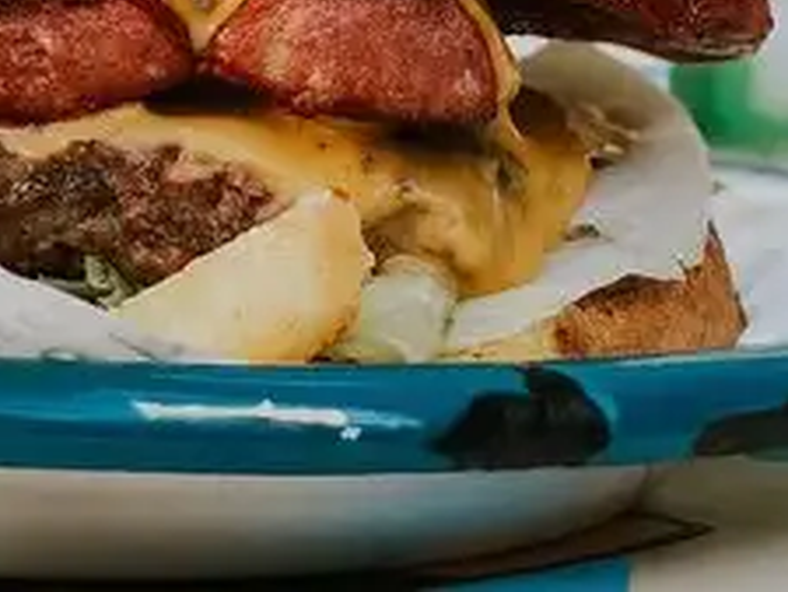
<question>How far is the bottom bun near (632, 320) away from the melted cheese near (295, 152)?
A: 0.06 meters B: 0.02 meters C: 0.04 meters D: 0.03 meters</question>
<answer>C</answer>
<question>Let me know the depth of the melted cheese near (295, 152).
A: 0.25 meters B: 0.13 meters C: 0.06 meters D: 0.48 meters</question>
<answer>D</answer>
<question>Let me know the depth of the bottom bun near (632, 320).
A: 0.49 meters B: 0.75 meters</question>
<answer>A</answer>
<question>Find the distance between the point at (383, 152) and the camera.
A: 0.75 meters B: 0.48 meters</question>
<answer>B</answer>
